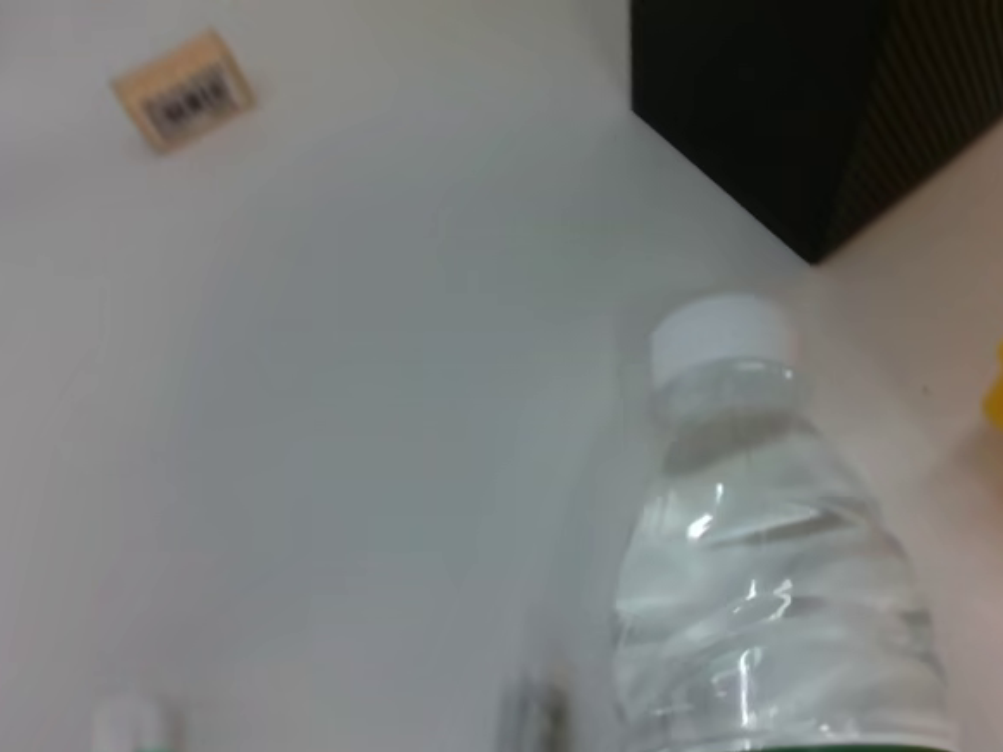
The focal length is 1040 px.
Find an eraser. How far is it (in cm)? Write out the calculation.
Location: (185, 88)
Endpoints: (131, 121), (238, 64)
Apparent size = √((238 - 131)² + (121 - 64)²) = 121 px
Real size ≈ 3.2 cm
Distance = focal length · real size / apparent size = 1040 · 3.2 / 121 = 27.5 cm
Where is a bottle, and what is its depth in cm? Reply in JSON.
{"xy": [775, 604], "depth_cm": 16.9}
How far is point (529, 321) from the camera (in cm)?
26.1
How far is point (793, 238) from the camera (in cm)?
25.9
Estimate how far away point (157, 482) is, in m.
0.252
